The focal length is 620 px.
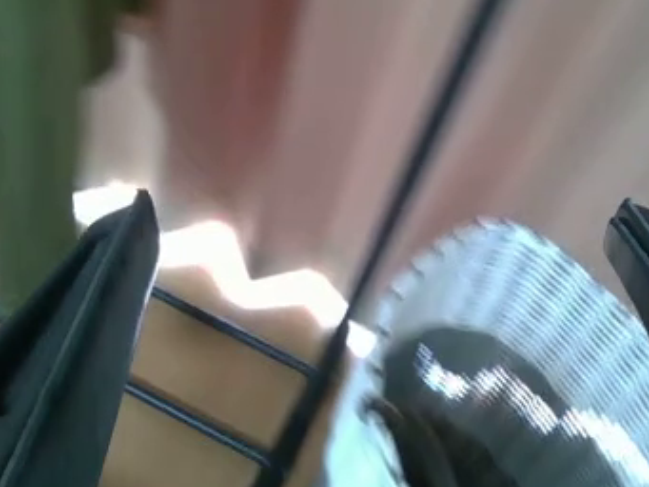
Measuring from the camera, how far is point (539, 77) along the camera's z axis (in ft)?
2.294

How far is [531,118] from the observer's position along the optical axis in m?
0.741

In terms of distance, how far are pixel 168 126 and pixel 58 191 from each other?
13.35 inches

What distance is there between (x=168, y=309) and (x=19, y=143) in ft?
1.484

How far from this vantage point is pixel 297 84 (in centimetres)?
78.2

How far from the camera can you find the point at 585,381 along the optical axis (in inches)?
22.98

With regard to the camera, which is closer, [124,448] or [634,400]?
[634,400]

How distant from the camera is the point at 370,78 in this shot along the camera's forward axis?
745 millimetres

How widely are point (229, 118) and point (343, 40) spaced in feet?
0.683

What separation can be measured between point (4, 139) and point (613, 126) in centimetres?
63.9

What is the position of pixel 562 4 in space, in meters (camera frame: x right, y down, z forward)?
(0.247, -0.247, 0.632)

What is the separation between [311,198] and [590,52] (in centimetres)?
42.6

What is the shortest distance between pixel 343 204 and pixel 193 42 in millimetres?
304

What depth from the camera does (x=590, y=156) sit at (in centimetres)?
75.7

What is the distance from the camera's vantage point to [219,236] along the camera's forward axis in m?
1.034

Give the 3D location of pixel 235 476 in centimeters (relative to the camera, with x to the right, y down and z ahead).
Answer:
(-11.6, 30.3, 80.4)

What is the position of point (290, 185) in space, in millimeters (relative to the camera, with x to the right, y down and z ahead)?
(-49, -85, 912)

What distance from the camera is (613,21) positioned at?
24.87 inches

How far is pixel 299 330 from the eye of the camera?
0.969m

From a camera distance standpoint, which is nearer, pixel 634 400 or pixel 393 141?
pixel 634 400
